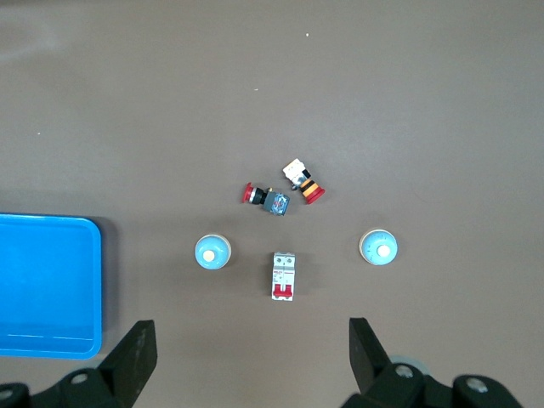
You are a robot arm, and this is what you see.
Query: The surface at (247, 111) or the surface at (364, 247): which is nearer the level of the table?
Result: surface at (247, 111)
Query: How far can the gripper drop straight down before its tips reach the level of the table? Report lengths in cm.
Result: 43.1
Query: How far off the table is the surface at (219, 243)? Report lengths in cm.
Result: 3.5
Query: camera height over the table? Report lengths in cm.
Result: 58.9
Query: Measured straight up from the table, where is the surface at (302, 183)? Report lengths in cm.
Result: 2.4
